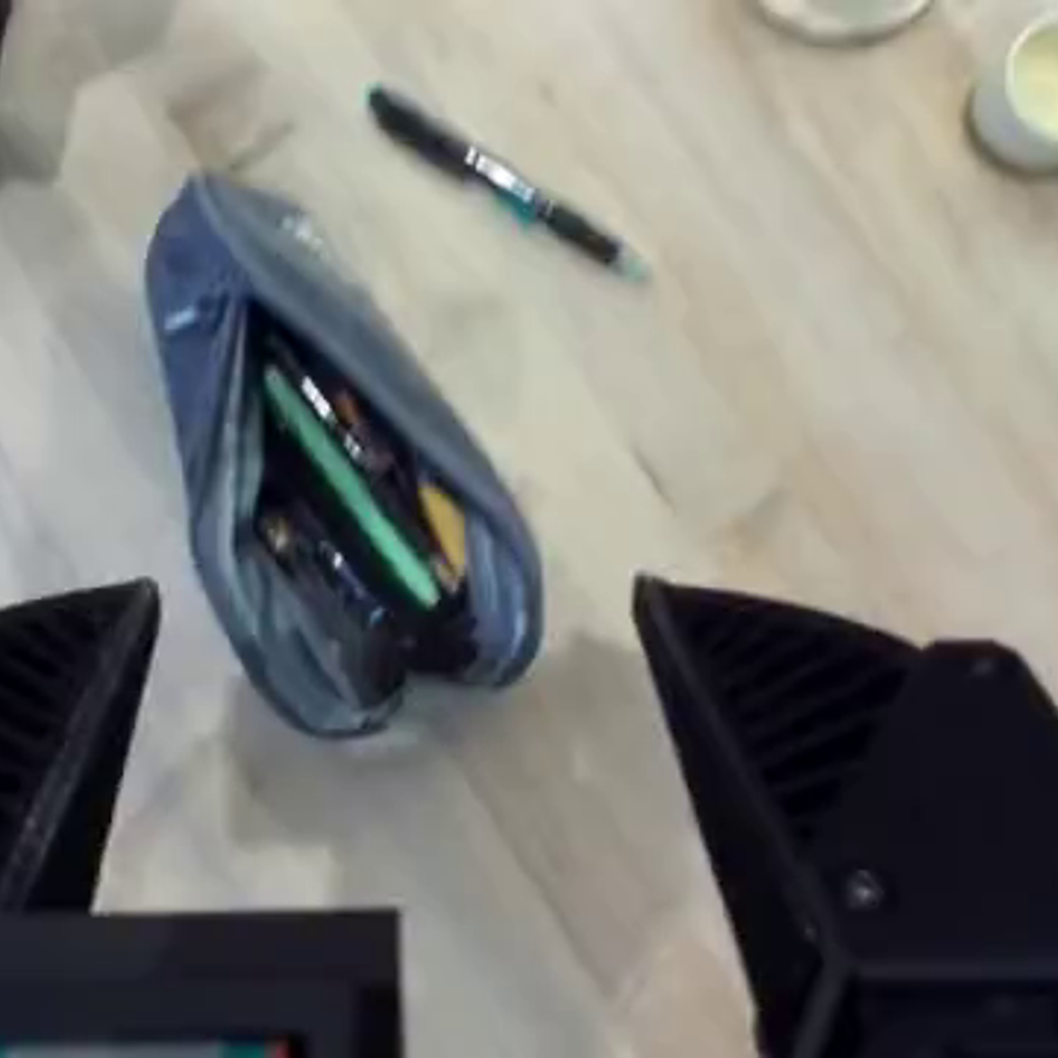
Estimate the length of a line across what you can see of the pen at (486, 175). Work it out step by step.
Real size ≈ 14.1 cm
Opposite edges: (367, 98), (641, 275)
Size in the image = sqrt((641 - 367)^2 + (275 - 98)^2) = 326 px
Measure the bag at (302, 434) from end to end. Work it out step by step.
Real size ≈ 20.6 cm
Opposite edges: (183, 195), (425, 678)
Size in the image = sqrt((425 - 183)^2 + (678 - 195)^2) = 540 px
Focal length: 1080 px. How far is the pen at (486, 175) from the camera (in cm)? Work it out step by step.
Depth = focal length * real size / size in the image = 1080 * 14.1 / 326 = 46.7 cm
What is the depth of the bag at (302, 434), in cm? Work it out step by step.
Depth = focal length * real size / size in the image = 1080 * 20.6 / 540 = 41.2 cm
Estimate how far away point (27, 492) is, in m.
0.456
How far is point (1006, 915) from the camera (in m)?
0.106
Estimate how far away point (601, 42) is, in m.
0.475
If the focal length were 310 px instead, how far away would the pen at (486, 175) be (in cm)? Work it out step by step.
Depth = focal length * real size / size in the image = 310 * 14.1 / 326 = 13.4 cm
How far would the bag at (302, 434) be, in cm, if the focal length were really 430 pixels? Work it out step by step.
Depth = focal length * real size / size in the image = 430 * 20.6 / 540 = 16.4 cm
